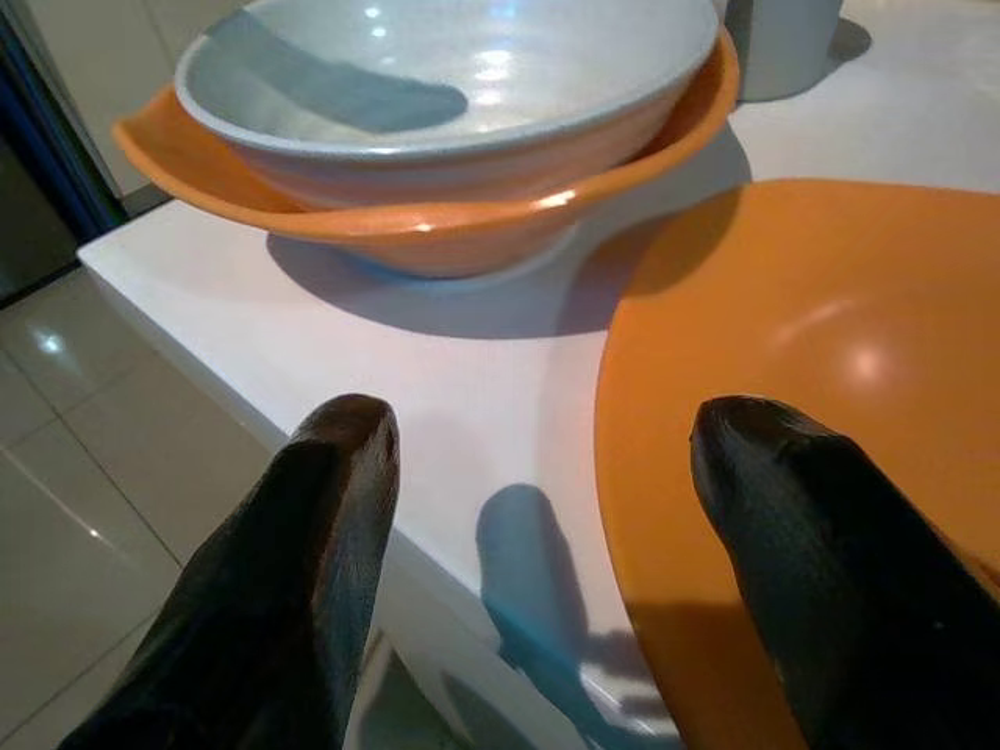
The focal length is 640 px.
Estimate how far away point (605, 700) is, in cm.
12.3
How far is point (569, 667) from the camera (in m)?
0.129
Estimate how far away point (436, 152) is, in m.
0.130
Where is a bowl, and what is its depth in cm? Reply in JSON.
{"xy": [377, 102], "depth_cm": 24.9}
